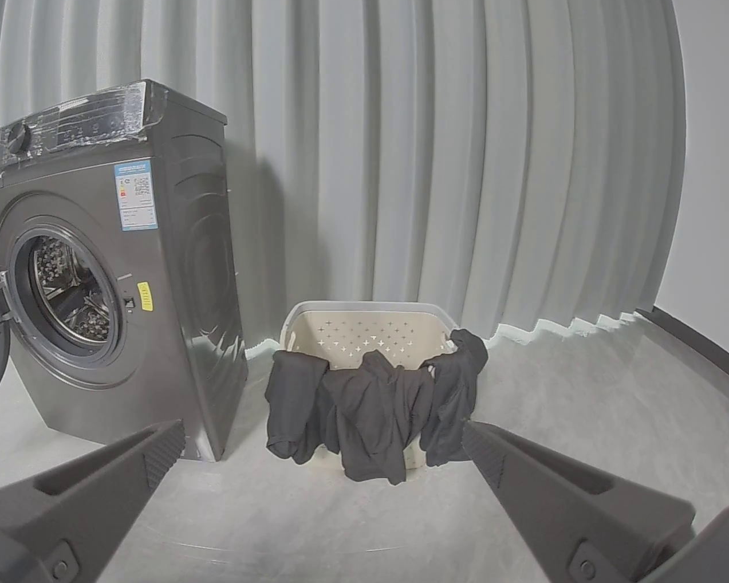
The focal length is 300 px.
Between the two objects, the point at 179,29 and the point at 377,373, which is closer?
the point at 377,373

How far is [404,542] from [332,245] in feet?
2.947

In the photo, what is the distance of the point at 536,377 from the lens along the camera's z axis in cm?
105.9

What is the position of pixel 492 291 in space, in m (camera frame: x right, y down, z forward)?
(0.524, 0.004, 1.186)

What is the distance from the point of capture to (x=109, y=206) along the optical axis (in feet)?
1.201

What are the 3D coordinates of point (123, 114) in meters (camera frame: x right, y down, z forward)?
(-0.356, -0.270, 0.311)

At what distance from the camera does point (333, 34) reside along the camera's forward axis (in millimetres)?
760

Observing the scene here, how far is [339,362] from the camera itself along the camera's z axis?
0.834m

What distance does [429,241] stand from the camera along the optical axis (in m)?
1.102

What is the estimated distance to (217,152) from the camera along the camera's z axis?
0.636 m

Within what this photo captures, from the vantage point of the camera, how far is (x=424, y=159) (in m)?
0.940

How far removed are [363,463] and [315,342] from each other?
33.8 cm

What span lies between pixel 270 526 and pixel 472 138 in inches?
48.60

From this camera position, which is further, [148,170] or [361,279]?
[361,279]

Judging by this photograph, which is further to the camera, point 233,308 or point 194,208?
point 233,308

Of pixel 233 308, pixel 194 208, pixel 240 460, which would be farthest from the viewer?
pixel 233 308

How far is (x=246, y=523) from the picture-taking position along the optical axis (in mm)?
523

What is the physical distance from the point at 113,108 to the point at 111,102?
0.013 meters

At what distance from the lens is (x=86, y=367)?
1.582 ft

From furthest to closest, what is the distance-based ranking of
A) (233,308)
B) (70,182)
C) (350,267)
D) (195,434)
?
(350,267), (233,308), (195,434), (70,182)

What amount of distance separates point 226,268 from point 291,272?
0.286m

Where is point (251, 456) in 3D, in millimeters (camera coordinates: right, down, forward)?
(-285, 441, 692)

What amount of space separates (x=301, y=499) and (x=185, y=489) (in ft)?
0.936
